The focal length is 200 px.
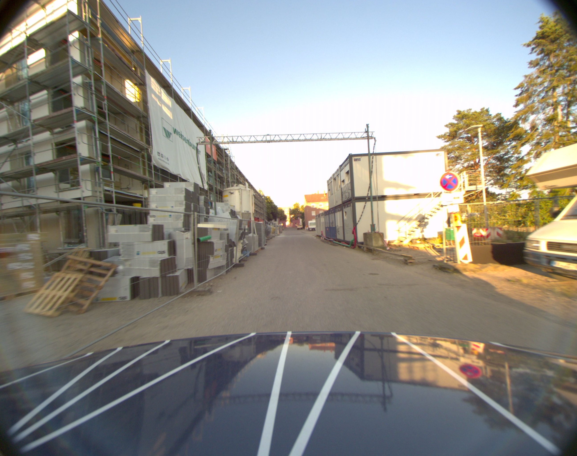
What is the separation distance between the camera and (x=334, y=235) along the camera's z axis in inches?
717

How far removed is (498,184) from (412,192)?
72.7ft

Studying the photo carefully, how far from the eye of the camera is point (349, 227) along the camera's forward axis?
1340 centimetres

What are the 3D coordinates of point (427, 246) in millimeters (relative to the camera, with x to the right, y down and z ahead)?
(7282, 843, 10664)

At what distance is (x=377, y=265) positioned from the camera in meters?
8.17

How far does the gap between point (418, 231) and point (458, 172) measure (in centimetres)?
2277

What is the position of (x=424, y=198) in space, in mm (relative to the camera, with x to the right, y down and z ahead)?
(8312, -1926, 12510)

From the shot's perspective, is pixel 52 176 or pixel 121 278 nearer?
pixel 121 278

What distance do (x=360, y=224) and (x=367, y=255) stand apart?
8.70 feet

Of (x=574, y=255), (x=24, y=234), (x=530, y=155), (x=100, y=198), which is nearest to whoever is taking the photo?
(x=574, y=255)

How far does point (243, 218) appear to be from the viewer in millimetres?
15716

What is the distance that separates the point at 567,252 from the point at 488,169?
31902 mm

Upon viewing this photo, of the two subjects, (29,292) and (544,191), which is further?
(29,292)

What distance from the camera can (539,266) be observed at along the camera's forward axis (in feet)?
13.7

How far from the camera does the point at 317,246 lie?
16.5 m

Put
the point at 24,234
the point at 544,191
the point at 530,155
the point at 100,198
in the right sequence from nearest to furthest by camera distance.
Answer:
1. the point at 544,191
2. the point at 100,198
3. the point at 24,234
4. the point at 530,155

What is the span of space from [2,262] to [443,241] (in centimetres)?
1728

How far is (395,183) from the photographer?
491 inches

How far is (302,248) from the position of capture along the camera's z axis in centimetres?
1564

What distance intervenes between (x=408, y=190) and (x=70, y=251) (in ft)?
61.5

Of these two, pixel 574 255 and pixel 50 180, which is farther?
pixel 50 180

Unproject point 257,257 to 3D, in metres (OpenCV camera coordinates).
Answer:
(-1.89, 1.57, 11.94)

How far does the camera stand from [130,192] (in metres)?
13.3
